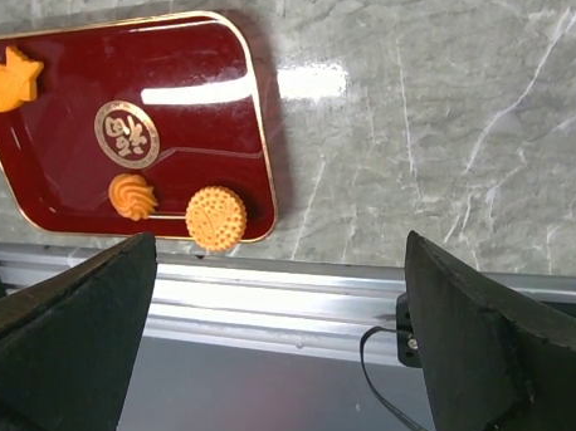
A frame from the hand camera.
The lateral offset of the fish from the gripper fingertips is 0.21 metres to the left.
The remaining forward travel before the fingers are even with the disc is 0.19 metres.
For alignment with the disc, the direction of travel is left.
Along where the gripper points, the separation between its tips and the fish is 0.21 metres.
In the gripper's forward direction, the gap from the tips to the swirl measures 0.16 metres.
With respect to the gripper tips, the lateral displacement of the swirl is 0.12 metres to the left.
